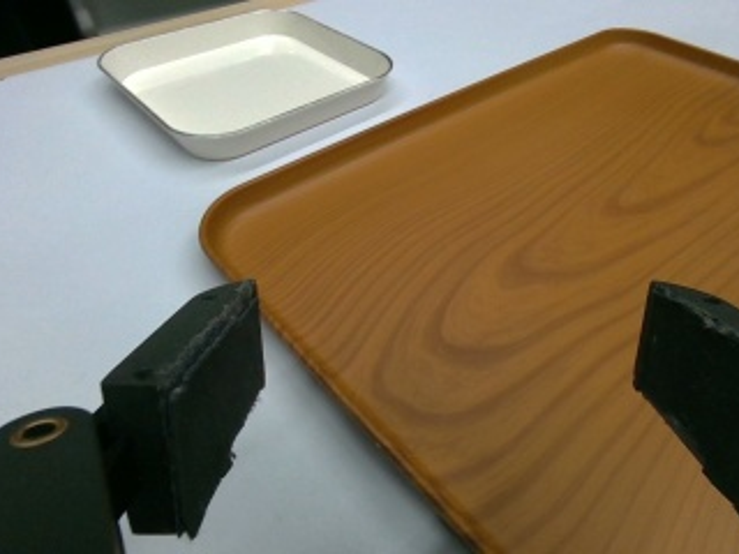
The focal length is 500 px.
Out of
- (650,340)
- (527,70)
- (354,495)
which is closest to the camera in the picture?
(650,340)

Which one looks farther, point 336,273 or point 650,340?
point 336,273

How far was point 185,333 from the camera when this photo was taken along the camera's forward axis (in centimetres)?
7.7

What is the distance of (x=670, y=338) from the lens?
3.28 inches

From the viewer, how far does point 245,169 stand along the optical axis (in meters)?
0.287

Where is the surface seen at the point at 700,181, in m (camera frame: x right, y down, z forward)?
(0.185, -0.053, 0.265)

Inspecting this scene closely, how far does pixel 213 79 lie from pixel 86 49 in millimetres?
111

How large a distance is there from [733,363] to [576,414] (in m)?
0.111

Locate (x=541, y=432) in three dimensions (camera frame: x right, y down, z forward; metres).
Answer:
(0.060, 0.054, 0.169)

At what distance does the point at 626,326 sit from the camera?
0.199 meters

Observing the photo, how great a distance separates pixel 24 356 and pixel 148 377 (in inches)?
6.97

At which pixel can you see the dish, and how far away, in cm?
(245, 79), 36.1 cm

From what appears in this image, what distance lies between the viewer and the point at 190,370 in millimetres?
70

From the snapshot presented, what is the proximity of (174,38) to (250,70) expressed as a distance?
5.8 cm

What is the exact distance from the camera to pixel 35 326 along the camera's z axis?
216 mm

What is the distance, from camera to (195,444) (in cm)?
7.1

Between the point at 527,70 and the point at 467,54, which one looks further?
the point at 467,54

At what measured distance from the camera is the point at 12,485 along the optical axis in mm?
55
